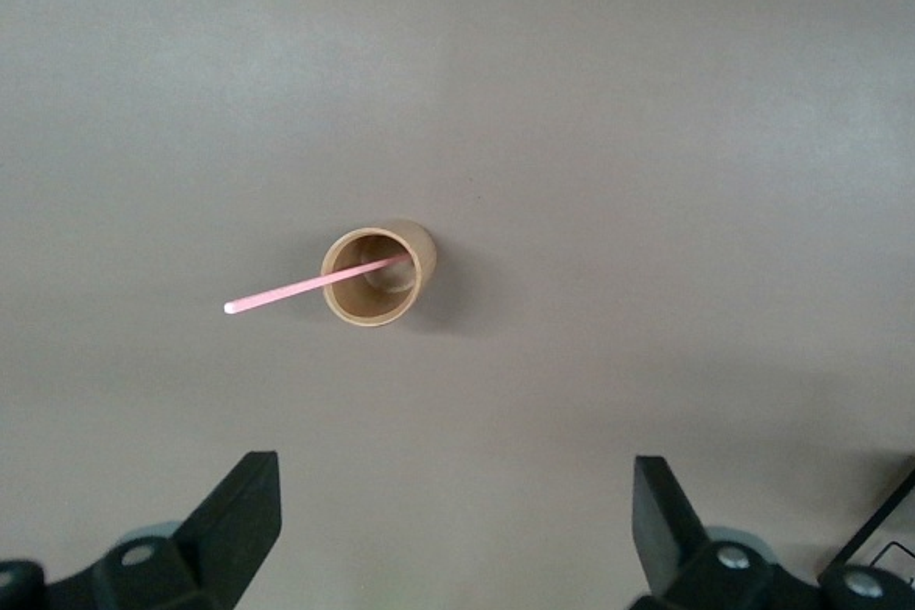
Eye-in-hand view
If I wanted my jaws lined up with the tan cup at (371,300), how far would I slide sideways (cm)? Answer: left: 10.7 cm
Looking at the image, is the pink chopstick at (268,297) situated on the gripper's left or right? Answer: left
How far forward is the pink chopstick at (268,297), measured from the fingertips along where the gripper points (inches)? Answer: 10.2 in
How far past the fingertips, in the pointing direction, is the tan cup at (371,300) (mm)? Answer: 399 mm
